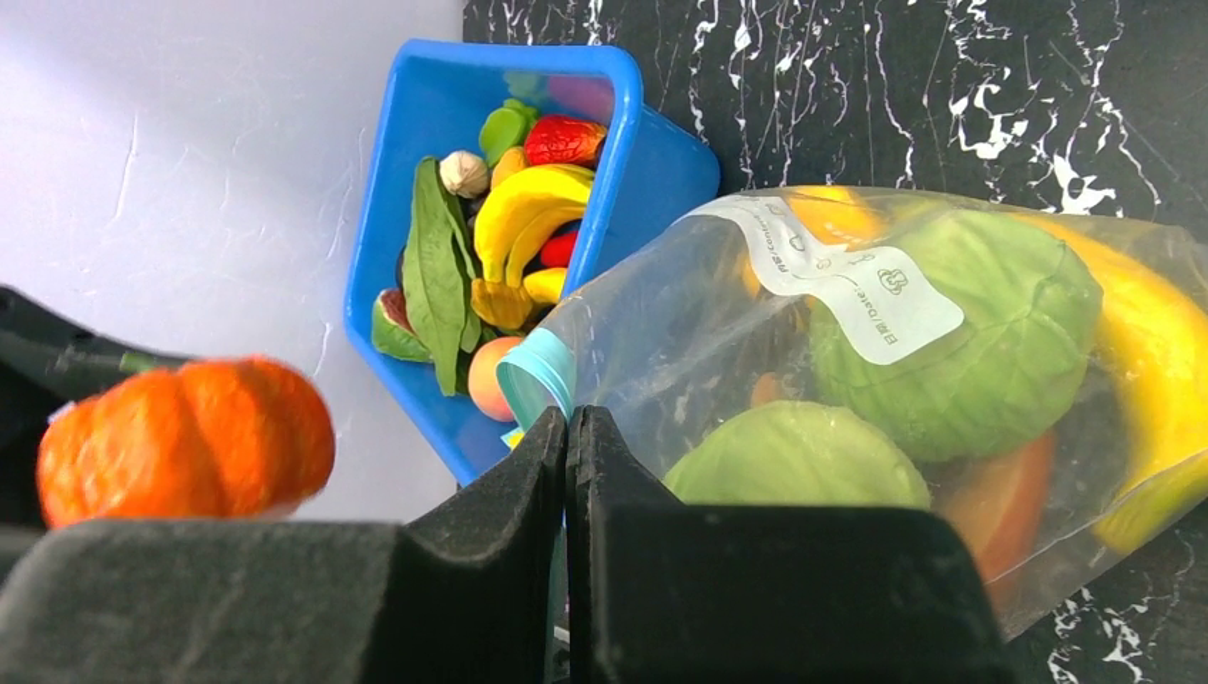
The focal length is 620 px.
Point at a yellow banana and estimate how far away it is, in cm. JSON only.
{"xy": [534, 203], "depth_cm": 49.1}
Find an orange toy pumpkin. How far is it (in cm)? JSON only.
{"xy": [202, 442], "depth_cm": 16.9}
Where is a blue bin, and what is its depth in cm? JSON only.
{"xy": [420, 124], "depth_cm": 62.9}
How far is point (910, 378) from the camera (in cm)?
17.2
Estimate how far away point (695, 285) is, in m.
0.182
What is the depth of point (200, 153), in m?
0.608
